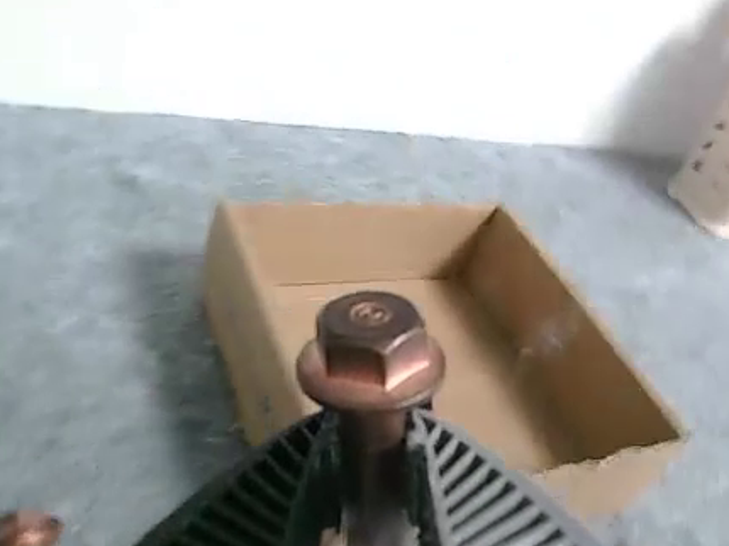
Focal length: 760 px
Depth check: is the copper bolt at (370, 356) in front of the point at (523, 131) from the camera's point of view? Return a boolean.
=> True
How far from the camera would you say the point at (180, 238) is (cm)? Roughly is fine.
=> Approximately 38cm
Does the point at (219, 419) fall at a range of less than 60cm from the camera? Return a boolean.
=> True
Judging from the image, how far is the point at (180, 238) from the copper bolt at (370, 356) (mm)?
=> Approximately 300mm
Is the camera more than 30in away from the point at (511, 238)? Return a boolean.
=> False
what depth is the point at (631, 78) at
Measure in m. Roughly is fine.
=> Approximately 0.59m
